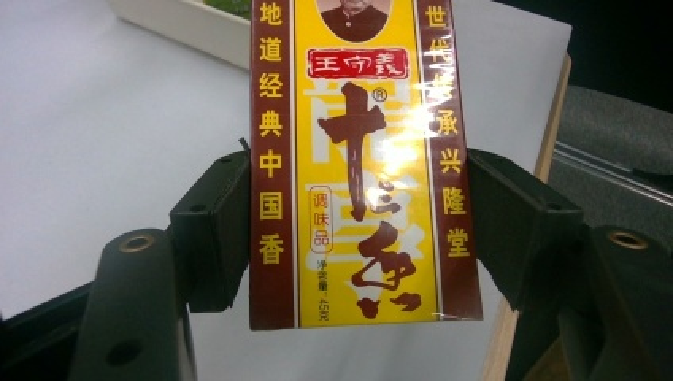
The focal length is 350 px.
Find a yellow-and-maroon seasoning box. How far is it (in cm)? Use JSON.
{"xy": [362, 259], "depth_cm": 7.8}
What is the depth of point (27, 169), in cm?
20.8
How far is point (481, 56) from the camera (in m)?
0.30
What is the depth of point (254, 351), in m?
0.16
